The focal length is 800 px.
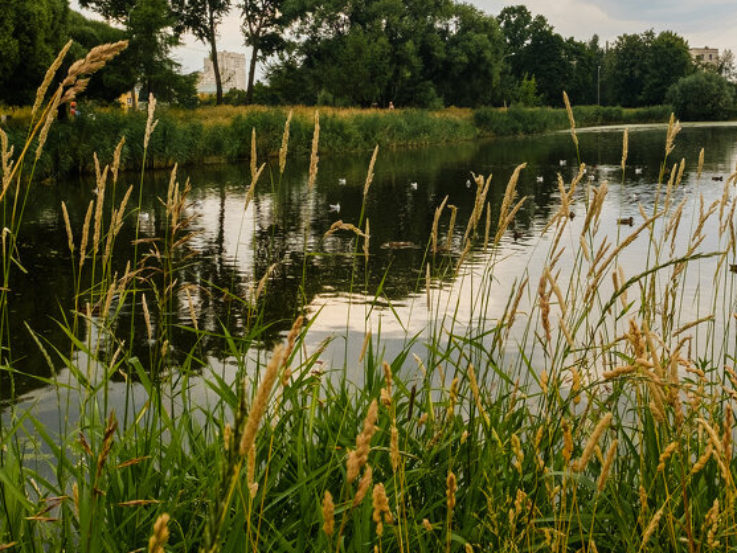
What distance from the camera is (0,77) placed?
65.1 feet

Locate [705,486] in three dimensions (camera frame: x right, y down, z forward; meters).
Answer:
(1.11, 0.68, 2.61)

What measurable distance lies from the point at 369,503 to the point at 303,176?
64.4ft

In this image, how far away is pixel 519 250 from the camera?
10264mm

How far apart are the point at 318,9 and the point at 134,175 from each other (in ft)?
96.4

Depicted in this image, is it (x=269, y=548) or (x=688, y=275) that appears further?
(x=688, y=275)

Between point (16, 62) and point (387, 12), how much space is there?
97.4 ft

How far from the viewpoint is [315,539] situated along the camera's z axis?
8.21 ft

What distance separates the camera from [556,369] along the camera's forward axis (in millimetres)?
2907

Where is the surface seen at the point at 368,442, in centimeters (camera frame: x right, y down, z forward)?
(0, 21, 107)

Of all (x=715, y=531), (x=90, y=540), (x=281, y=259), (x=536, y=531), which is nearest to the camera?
(x=90, y=540)

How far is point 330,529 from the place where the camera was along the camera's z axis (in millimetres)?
1115

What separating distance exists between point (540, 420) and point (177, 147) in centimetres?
2115

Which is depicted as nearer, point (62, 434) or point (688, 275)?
point (62, 434)

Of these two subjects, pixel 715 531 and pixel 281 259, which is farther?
pixel 281 259

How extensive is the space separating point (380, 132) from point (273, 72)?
19.0 meters

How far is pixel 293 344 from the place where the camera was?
48.9 inches

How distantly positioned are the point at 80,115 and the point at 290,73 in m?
29.1

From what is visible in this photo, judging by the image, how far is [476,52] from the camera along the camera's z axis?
4994 centimetres

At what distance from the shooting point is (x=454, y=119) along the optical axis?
4303cm

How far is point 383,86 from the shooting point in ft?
148

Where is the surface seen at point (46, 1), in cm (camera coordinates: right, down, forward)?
(-902, -783, 2305)

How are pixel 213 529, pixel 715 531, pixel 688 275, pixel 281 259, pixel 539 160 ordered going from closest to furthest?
pixel 213 529 < pixel 715 531 < pixel 688 275 < pixel 281 259 < pixel 539 160
